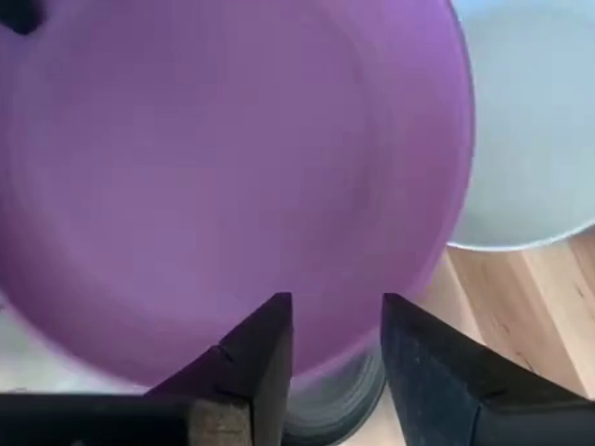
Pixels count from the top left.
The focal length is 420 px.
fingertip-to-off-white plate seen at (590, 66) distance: 256 mm
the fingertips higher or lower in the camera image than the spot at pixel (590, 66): lower
